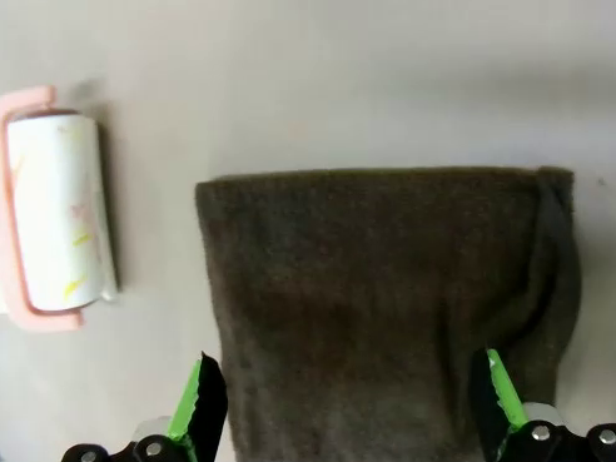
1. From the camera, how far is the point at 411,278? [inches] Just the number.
6.7
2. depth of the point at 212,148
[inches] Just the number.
8.4
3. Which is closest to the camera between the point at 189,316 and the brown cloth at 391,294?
brown cloth at 391,294
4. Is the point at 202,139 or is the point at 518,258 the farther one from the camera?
point at 202,139
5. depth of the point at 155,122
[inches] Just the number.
8.9
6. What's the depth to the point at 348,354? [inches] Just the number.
7.4
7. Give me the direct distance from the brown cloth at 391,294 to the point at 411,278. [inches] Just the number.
0.4
